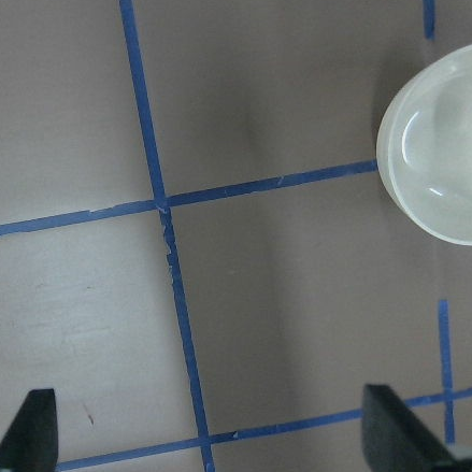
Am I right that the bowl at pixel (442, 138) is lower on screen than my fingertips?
No.
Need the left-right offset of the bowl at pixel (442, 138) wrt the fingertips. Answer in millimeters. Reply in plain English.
From here, 222mm right.
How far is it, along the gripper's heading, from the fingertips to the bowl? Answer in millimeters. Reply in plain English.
The bowl: 282mm.
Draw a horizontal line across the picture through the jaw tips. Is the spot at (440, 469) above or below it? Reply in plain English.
The spot at (440, 469) appears below the jaw tips in the picture.
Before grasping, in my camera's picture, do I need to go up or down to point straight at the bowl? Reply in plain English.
Go up.
